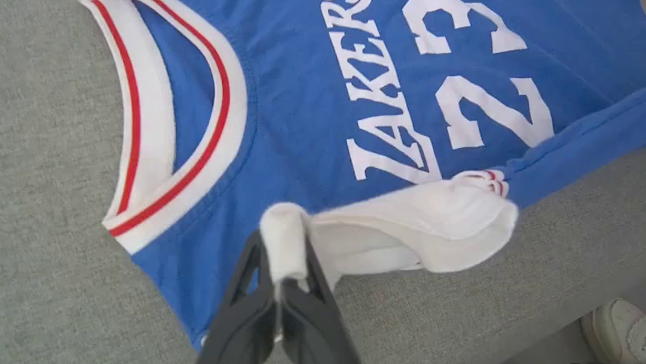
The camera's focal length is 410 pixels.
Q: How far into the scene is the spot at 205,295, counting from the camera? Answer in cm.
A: Around 19.3 centimeters
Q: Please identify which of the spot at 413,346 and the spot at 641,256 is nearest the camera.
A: The spot at 413,346
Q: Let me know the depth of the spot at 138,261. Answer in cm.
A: Around 19.4 centimeters
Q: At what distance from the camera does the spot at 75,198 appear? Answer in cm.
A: Around 20.0 centimeters
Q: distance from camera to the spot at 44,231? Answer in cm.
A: Around 19.1 centimeters
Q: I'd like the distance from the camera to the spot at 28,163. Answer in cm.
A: Around 20.0 centimeters
